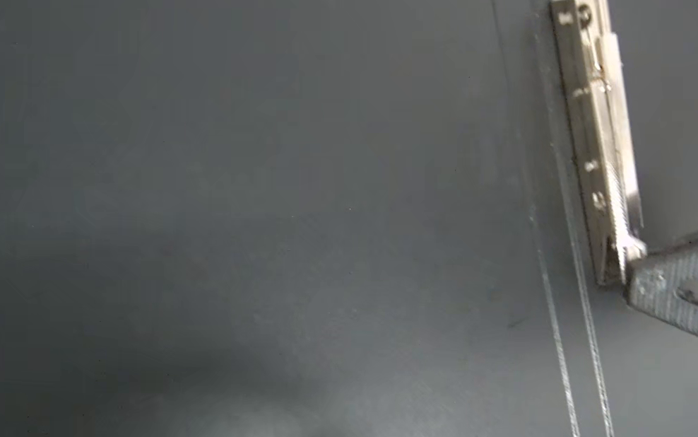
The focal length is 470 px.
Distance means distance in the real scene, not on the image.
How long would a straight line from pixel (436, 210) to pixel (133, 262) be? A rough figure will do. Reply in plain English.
My estimate is 8 centimeters.
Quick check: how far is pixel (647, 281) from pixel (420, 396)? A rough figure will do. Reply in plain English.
Just about 10 centimeters.
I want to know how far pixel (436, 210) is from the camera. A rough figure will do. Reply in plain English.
14 centimeters or so.
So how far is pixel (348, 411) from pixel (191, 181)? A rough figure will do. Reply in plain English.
roughly 6 centimeters
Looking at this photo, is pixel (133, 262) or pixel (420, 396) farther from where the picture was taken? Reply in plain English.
Pixel (420, 396), by depth.
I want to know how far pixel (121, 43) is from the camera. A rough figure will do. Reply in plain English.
Roughly 10 centimeters from the viewpoint.
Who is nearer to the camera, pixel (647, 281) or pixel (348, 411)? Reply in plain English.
Pixel (348, 411) sits closer.
